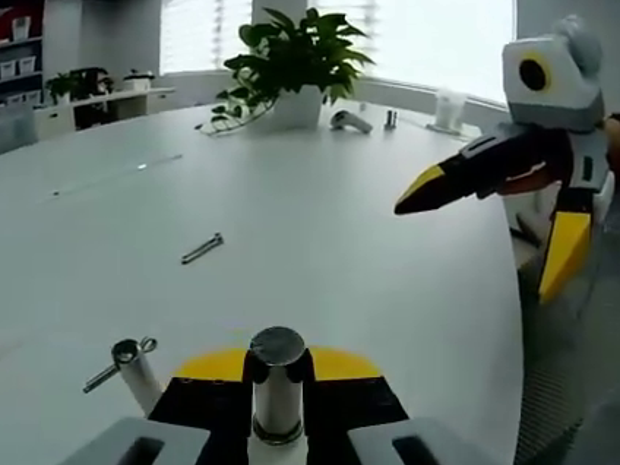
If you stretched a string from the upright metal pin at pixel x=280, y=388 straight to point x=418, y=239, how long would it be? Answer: It's about 27.1 cm.
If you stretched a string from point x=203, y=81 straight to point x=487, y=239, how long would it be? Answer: It's about 358.0 cm.
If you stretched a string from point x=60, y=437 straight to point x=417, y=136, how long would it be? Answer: It's about 106.5 cm.
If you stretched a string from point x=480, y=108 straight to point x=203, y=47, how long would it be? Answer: It's about 298.7 cm.
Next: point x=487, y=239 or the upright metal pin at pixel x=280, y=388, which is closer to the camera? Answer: The upright metal pin at pixel x=280, y=388, it seems.
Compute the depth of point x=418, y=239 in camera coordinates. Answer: Depth: 33.6 cm.
